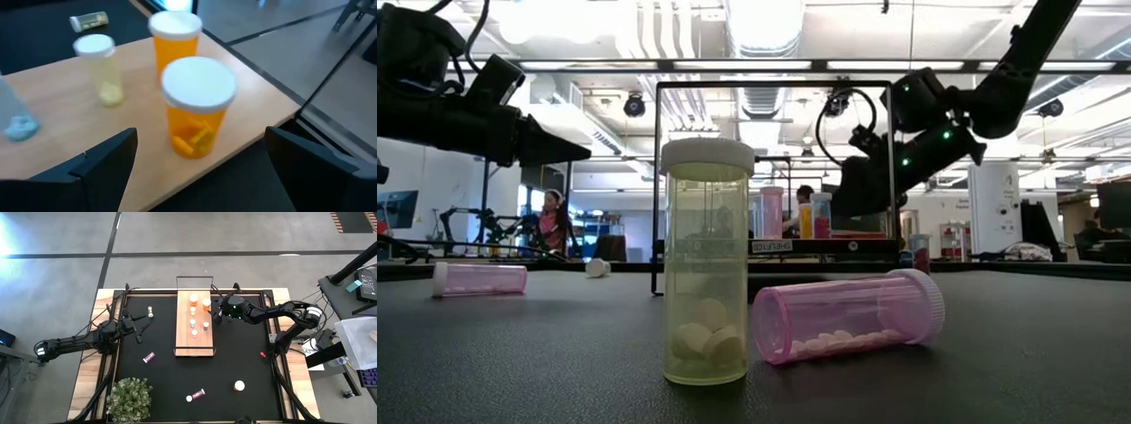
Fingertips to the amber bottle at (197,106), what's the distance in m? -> 0.020 metres
